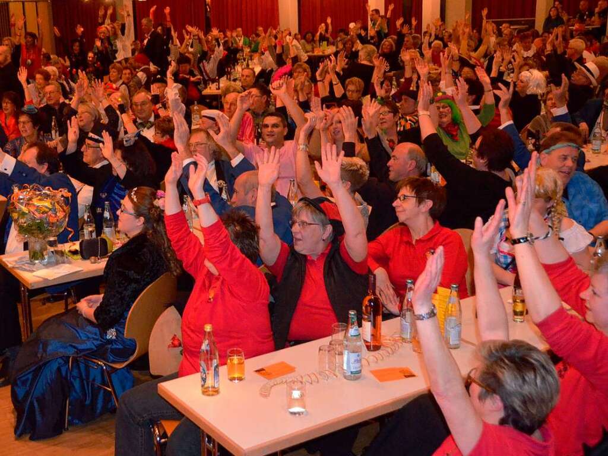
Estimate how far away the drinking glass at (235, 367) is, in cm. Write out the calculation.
Endpoints: (235, 348), (235, 382)
Real size: about 12.7 cm
Apparent size = 382 - 348 = 34 px
Focal length: about 740 px
Depth = focal length * real size / apparent size = 740 * 12.7 / 34 = 276.4 cm
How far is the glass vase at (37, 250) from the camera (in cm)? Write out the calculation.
Endpoints: (37, 238), (37, 262)
Real size: about 14.5 cm
Apparent size = 262 - 238 = 24 px
Depth = focal length * real size / apparent size = 740 * 14.5 / 24 = 447.1 cm
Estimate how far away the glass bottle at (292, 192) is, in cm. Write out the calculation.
Endpoints: (295, 180), (290, 204)
Real size: about 16.5 cm
Apparent size = sqrt((295 - 290)^2 + (204 - 180)^2) = 25 px
Depth = focal length * real size / apparent size = 740 * 16.5 / 25 = 488.4 cm
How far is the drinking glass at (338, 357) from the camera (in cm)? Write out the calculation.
Endpoints: (337, 338), (337, 374)
Real size: about 13.8 cm
Apparent size = 374 - 338 = 36 px
Depth = focal length * real size / apparent size = 740 * 13.8 / 36 = 283.7 cm
